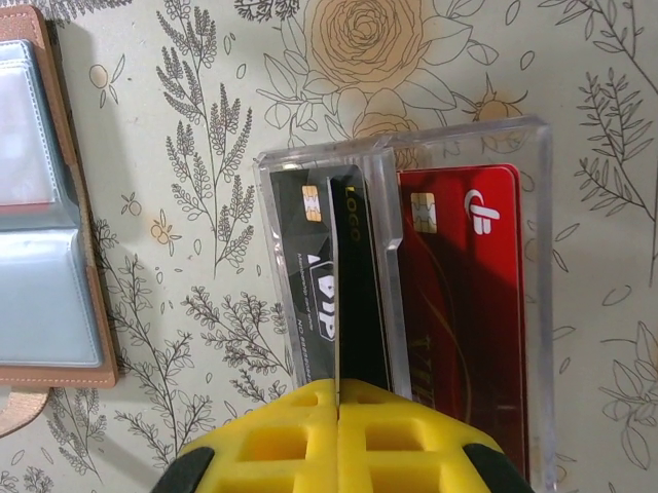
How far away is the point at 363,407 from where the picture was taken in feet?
0.25

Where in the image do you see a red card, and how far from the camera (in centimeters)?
(468,298), 10.2 centimeters

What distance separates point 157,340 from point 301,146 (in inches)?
4.29

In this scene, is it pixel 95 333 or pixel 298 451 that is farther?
pixel 95 333

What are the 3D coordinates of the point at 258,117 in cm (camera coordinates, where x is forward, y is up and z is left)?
(14.9, 4.8, 2.7)

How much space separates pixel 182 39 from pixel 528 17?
0.394ft

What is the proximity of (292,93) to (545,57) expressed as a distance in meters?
0.09

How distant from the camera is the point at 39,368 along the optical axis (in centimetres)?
18.6

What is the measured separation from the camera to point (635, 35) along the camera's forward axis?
4.94 inches

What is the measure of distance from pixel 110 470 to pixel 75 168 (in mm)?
153

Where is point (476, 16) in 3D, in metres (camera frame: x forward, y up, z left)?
(0.131, 0.075, -0.048)

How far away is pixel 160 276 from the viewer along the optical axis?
0.17 m

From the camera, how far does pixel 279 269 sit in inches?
6.39

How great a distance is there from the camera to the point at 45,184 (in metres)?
0.16

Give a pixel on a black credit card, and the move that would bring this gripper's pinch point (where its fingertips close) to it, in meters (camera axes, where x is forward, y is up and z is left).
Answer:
[358, 288], offset (0.013, 0.025, -0.006)

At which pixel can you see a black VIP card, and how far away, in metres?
[303, 267], 0.137 metres

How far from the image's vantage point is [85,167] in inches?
6.49

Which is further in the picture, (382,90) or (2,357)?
(2,357)

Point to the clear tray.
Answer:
(463, 127)

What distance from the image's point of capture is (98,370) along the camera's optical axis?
0.593ft

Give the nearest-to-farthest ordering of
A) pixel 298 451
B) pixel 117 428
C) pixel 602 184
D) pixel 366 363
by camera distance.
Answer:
pixel 298 451
pixel 366 363
pixel 602 184
pixel 117 428
